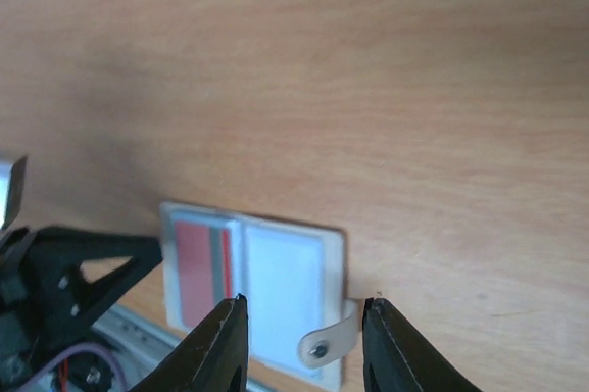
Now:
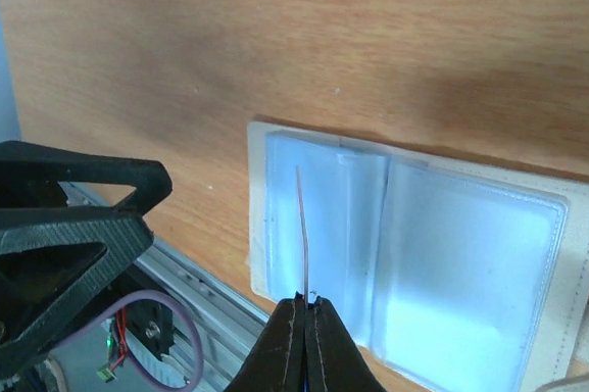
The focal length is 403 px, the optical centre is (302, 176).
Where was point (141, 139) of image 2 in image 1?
[84, 216]
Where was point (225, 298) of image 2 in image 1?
[152, 337]
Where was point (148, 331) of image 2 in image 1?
[88, 377]
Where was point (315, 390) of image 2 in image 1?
on the gripper
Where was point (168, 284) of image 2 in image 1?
[109, 334]
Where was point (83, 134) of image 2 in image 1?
[34, 214]
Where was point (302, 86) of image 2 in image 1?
[193, 179]
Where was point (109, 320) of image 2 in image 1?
[50, 375]
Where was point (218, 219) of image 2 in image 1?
hidden
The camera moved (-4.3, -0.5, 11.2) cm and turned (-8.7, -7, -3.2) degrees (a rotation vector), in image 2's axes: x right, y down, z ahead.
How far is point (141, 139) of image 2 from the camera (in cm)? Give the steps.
Match in image 1: (84, 216)
Lens distortion: small
Corrected for the turn = (84, 216) rotated by (8.7, 7, 3.2) degrees = (144, 144)
Disparity in y = 144 - 139 = 5 px, too small to triangulate
Estimated depth: about 29.9 cm
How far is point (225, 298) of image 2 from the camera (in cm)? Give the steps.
Match in image 1: (152, 337)
Lens distortion: small
Corrected for the turn = (152, 337) rotated by (8.7, 7, 3.2) degrees = (205, 259)
Disparity in y = 259 - 298 = -39 px
Pixels from centre = 259 - 176 = 83 px
Depth = (focal length * move down - pixels from centre * move ahead) / disparity = (403 * (-0.5) - 83 * 11.2) / (-39) = (-201.5 - 929.6) / (-39) = -1131.1 / (-39) = 29.0 cm
